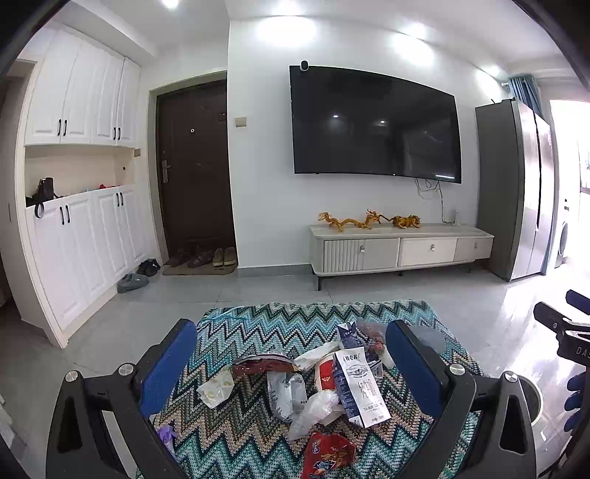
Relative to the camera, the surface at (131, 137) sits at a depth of 5 feet.
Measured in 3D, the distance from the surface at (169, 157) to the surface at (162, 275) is 4 feet.
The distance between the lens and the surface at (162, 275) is 6 feet.
